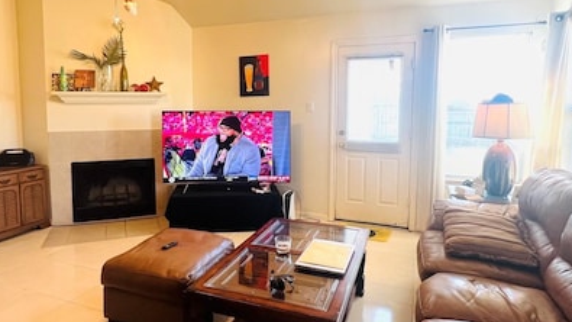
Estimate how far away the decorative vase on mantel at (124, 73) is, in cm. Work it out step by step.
Endpoints: (124, 60), (124, 91)
Real size ≈ 33.1 cm
Size in the image = 91 - 60 = 31 px
Focal length ≈ 380 px
Depth = focal length × real size / size in the image = 380 × 33.1 / 31 = 405.7 cm
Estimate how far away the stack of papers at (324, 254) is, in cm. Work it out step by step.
Endpoints: (301, 253), (351, 261)
Real size ≈ 27.7 cm
Size in the image = √((351 - 301)² + (261 - 253)²) = 51 px
Depth = focal length × real size / size in the image = 380 × 27.7 / 51 = 206.4 cm
